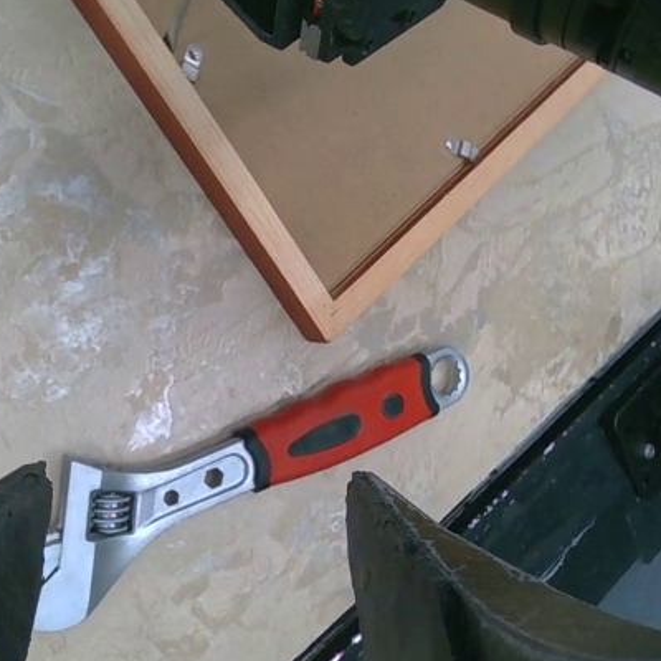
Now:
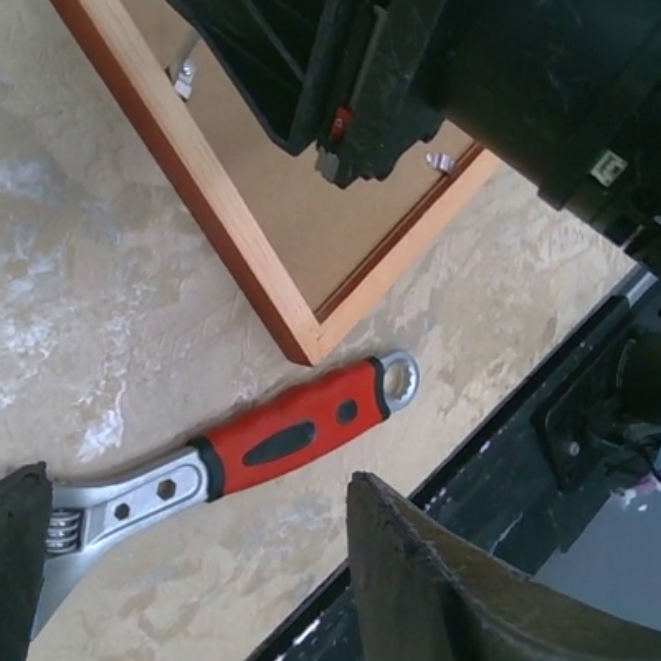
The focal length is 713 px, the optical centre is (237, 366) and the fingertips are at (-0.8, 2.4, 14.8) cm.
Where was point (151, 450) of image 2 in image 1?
[199, 441]
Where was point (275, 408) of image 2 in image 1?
[319, 403]
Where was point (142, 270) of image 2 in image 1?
[186, 271]
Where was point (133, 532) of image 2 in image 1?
[182, 518]
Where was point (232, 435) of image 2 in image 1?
[277, 427]
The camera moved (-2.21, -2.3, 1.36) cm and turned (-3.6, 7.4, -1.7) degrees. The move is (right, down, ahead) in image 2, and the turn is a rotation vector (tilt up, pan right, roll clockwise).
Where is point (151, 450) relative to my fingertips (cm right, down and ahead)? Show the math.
In image 1: (199, 441)
Lens distortion: small
Corrected for the turn = (199, 441) rotated by (3.6, -7.4, 1.7) degrees = (104, 394)
Disparity in y = 394 - 450 = -56 px
Pixels from centre = 394 - 366 = 28 px
Depth = (focal length × move down - pixels from centre × move ahead) / disparity = (713 × (-2.3) - 28 × 1.36) / (-56) = (-1639.9 - 38.08) / (-56) = -1677.98 / (-56) = 30.0 cm
Right of the camera = (x - centre x) × depth / focal length = (151 - 237) × 30.0 / 713 = -3.6 cm
Down from the camera = (y - centre y) × depth / focal length = (450 - 366) × 30.0 / 713 = 3.5 cm
Offset = (right, down, depth) - fingertips = (-3.6, 3.5, 30.0) - (-0.8, 2.4, 14.8) = (-2.8, 1.1, 15.2) cm
Would the fingertips close on that exact spot? no
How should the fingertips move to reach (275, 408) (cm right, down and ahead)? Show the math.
In image 1: (319, 403)
Lens distortion: small
Corrected for the turn = (319, 403) rotated by (3.6, -7.4, 1.7) degrees = (226, 359)
Disparity in x = 226 - 275 = -49 px
Pixels from centre = 226 - 237 = -11 px
Depth = (focal length × move right - pixels from centre × move ahead) / disparity = (713 × (-2.21) - (-11) × 1.36) / (-49) = (-1575.73 - (-14.96)) / (-49) = -1560.77 / (-49) = 31.9 cm
Right of the camera = (x - centre x) × depth / focal length = (275 - 237) × 31.9 / 713 = 1.7 cm
Down from the camera = (y - centre y) × depth / focal length = (408 - 366) × 31.9 / 713 = 1.9 cm
Offset = (right, down, depth) - fingertips = (1.7, 1.9, 31.9) - (-0.8, 2.4, 14.8) = (2.5, -0.5, 17.1) cm
Would the fingertips close on that exact spot? no
